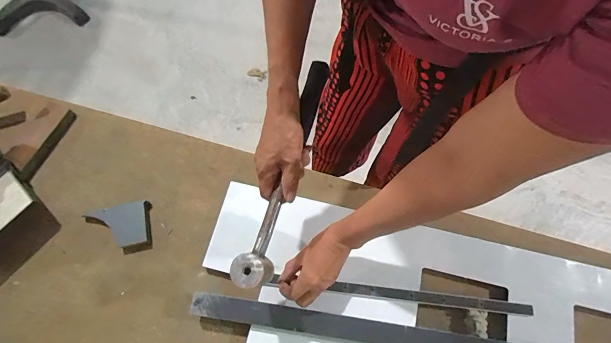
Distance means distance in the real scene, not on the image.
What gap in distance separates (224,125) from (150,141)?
0.713 metres

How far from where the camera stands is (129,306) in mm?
541

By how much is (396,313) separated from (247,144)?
928 mm

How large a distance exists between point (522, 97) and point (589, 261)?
1.686 ft

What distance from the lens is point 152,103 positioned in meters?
1.311

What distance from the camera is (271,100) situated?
395 millimetres

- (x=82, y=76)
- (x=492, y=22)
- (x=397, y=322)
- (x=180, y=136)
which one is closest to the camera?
(x=492, y=22)

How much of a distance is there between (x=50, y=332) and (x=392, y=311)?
0.523 metres

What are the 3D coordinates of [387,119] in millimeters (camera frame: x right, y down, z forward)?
(164, -105, 691)

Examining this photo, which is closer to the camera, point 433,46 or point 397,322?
point 433,46

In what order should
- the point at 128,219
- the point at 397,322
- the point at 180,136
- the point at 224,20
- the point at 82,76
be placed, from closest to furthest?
1. the point at 397,322
2. the point at 128,219
3. the point at 180,136
4. the point at 82,76
5. the point at 224,20

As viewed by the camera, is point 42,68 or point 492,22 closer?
point 492,22

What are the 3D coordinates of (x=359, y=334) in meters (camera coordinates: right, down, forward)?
(0.079, 0.236, 0.498)

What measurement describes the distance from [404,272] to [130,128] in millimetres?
544

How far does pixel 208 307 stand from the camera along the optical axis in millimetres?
509

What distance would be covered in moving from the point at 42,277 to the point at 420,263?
610 mm

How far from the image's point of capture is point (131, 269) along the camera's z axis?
0.559 m

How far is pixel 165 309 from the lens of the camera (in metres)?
0.543

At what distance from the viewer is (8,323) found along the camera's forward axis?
54.0 centimetres

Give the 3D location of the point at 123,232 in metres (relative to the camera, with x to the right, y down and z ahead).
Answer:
(-0.302, 0.100, 0.571)

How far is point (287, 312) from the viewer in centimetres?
51.1

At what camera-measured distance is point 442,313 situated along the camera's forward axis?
53.1 centimetres

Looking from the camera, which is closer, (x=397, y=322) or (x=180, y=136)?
(x=397, y=322)
